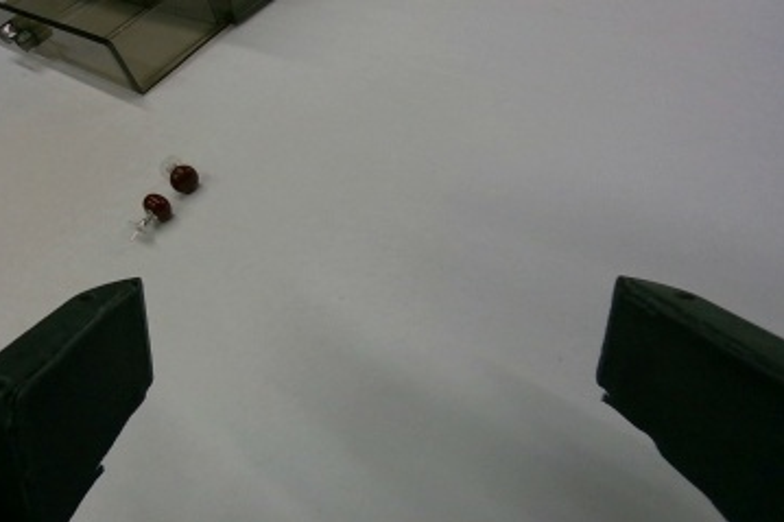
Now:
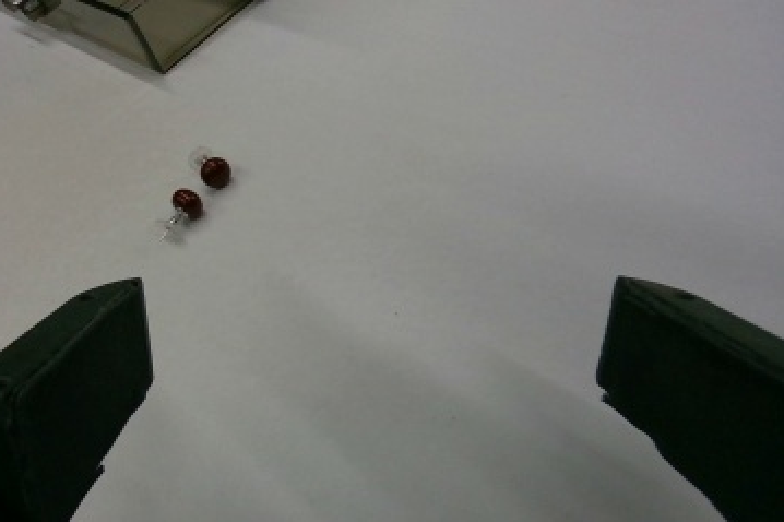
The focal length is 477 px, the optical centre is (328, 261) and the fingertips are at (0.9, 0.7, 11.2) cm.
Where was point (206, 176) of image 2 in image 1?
[175, 182]
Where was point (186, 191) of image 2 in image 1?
[156, 195]
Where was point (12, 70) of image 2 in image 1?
[5, 96]
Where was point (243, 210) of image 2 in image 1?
[211, 213]
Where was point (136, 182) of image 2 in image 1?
[114, 190]
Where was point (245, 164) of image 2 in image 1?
[214, 172]
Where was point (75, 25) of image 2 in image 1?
[64, 53]
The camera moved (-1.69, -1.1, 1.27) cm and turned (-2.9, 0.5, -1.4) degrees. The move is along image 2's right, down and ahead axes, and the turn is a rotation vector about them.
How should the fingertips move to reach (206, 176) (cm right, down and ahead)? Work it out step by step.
In image 1: (175, 182)
Lens distortion: small
Corrected for the turn = (175, 182) rotated by (2.9, -0.5, 1.4) degrees = (171, 153)
Disparity in x = 171 - 206 = -35 px
Pixels from centre = 171 - 328 = -157 px
Depth = (focal length · move right - pixels from centre · move ahead) / disparity = (477 · (-1.69) - (-157) · 1.27) / (-35) = (-806.13 - (-199.39)) / (-35) = -606.74 / (-35) = 17.3 cm
Right of the camera = (x - centre x) · depth / focal length = (206 - 328) · 17.3 / 477 = -4.4 cm
Down from the camera = (y - centre y) · depth / focal length = (176 - 261) · 17.3 / 477 = -3.1 cm
From the fingertips = (right, down, depth) - fingertips = (-4.4, -3.1, 17.3) - (0.9, 0.7, 11.2) = (-5.3, -3.8, 6.1) cm
Is that point where the fingertips would close? no
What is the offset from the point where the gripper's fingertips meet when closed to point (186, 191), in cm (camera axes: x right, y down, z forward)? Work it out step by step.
In image 1: (156, 195)
Lens distortion: small
Corrected for the turn = (156, 195) rotated by (2.9, -0.5, 1.4) degrees = (152, 166)
Disparity in x = 152 - 186 = -34 px
Pixels from centre = 152 - 328 = -176 px
Depth = (focal length · move right - pixels from centre · move ahead) / disparity = (477 · (-1.69) - (-176) · 1.27) / (-34) = (-806.13 - (-223.52)) / (-34) = -582.61 / (-34) = 17.1 cm
Right of the camera = (x - centre x) · depth / focal length = (186 - 328) · 17.1 / 477 = -5.1 cm
Down from the camera = (y - centre y) · depth / focal length = (191 - 261) · 17.1 / 477 = -2.5 cm
From the fingertips = (right, down, depth) - fingertips = (-5.1, -2.5, 17.1) - (0.9, 0.7, 11.2) = (-6.0, -3.2, 5.9) cm
Is that point where the fingertips would close? no
